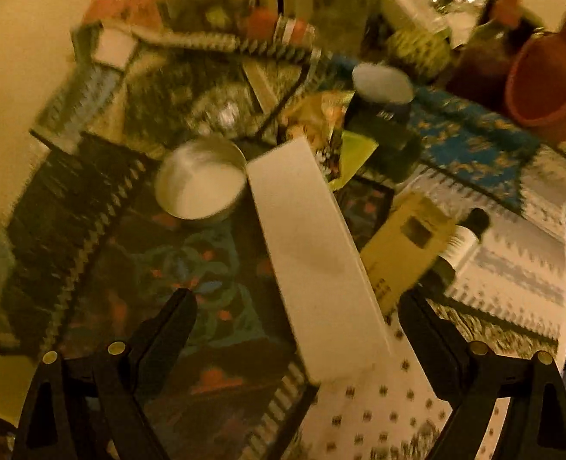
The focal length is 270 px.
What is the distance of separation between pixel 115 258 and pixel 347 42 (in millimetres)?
344

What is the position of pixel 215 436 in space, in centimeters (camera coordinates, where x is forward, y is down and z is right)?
(12.8, 13.2, -4.5)

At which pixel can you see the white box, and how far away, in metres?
(317, 256), 0.154 metres

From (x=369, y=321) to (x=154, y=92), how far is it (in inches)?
12.34

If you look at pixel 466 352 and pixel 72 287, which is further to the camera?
pixel 72 287

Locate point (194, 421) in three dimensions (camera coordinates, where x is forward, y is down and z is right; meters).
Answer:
(0.132, 0.124, -0.059)

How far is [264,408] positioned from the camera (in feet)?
0.444

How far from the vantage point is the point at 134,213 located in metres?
0.194

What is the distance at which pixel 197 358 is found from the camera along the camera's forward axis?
0.150 m

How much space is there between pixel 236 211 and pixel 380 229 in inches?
4.01

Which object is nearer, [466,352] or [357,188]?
[466,352]

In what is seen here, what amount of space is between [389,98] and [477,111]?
4.48 inches

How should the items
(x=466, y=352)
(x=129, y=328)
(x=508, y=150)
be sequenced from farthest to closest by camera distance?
(x=508, y=150) > (x=129, y=328) > (x=466, y=352)

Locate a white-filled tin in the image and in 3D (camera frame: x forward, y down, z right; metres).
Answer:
[200, 184], at (0.199, -0.035, -0.065)

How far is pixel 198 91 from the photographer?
24.7 cm

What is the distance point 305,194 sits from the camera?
0.546 feet

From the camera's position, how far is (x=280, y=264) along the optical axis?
0.160m

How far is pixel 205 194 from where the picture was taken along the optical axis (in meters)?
0.195

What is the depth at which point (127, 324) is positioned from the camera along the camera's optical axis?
159 millimetres
